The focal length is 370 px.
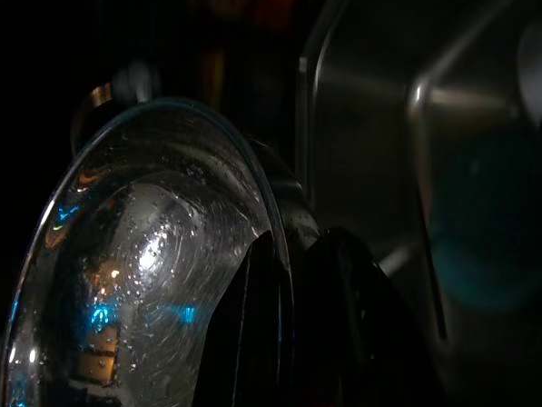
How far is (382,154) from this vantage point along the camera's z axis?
54.1 centimetres

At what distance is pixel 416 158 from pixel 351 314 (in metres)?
0.508

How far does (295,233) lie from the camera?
0.093 m

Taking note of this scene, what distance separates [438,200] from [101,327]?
44.3 cm

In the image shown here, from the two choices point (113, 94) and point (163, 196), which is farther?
point (113, 94)

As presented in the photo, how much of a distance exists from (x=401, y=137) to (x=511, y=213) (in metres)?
0.199

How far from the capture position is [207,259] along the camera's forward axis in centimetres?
15.5

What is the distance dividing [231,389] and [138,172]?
0.129 metres

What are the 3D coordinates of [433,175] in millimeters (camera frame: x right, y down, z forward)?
(225, -39, 506)

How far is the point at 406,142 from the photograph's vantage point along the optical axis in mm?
548

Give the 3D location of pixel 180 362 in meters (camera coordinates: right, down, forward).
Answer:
(-0.038, 0.066, 0.155)

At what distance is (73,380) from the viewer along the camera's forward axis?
0.572 feet

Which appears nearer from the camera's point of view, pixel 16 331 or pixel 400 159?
pixel 16 331

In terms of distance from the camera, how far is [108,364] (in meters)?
0.174

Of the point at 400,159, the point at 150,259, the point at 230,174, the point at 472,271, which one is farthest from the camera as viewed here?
the point at 400,159

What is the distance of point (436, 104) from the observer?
0.520 metres

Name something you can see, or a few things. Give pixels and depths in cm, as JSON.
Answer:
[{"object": "wet bowl", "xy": [147, 272], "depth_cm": 17.8}]

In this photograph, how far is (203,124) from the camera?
0.131m
